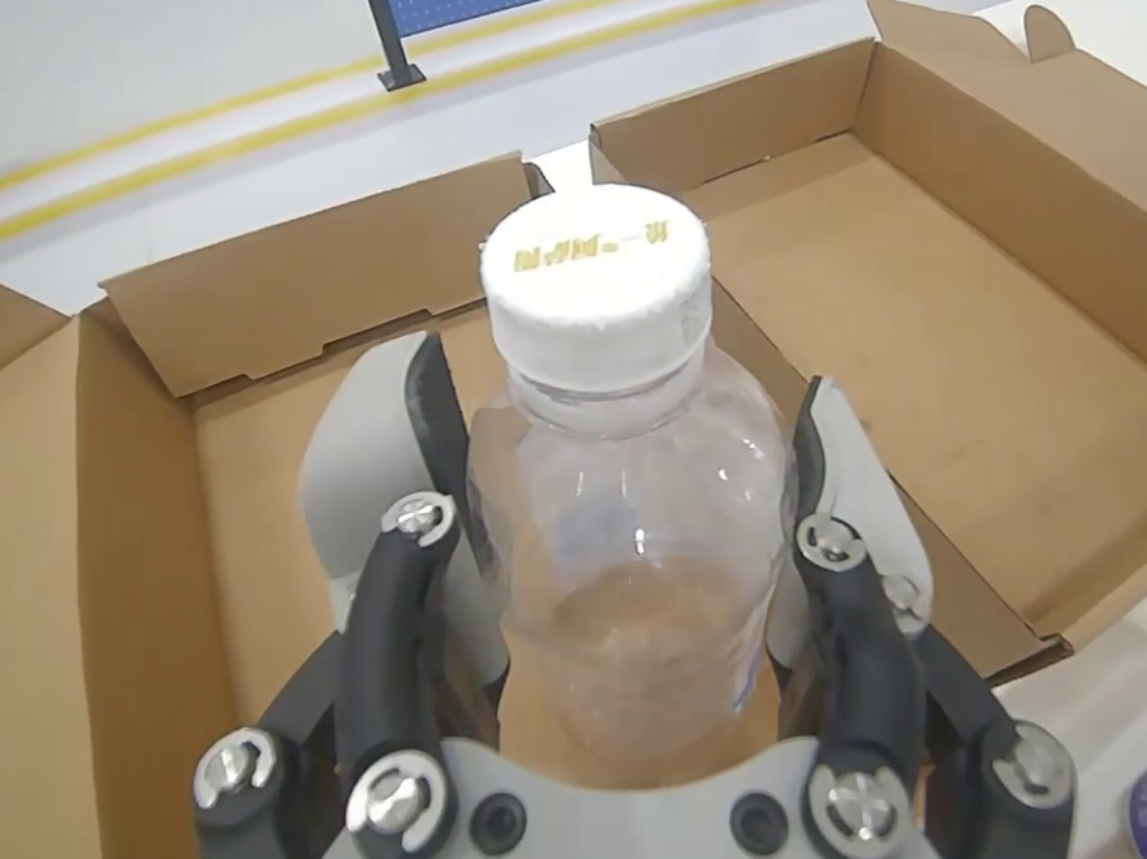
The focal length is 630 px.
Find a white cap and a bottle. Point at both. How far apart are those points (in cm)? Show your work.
White cap: pixel (596, 283), depth ~ 8.8 cm
Bottle: pixel (632, 492), depth ~ 10.2 cm
Gap across the image ~ 3.2 cm
Depth gap = 10.2 - 8.8 = 1.4 cm
Distance = sqrt(gap across the image**2 + depth gap**2) = sqrt(3.2**2 + 1.4**2) = 3.5 cm
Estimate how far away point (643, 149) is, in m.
0.365
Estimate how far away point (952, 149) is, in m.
0.378
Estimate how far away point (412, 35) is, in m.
2.082
